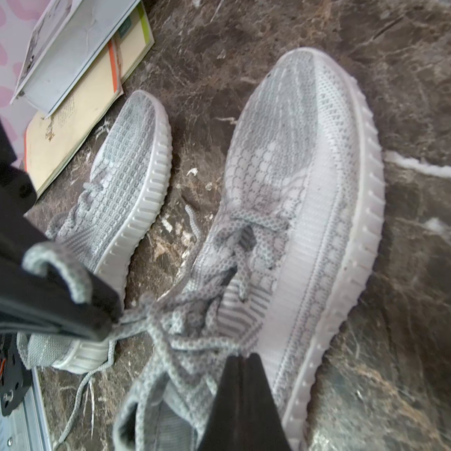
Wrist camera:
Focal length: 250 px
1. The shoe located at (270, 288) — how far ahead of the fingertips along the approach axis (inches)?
Estimated 1.2in.
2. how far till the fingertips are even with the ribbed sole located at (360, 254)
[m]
Roughly 0.038m.
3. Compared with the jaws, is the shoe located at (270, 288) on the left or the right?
From what I can see, right.
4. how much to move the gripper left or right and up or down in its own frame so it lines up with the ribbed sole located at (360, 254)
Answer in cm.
You'd move 5.6cm to the right and 2.4cm up.
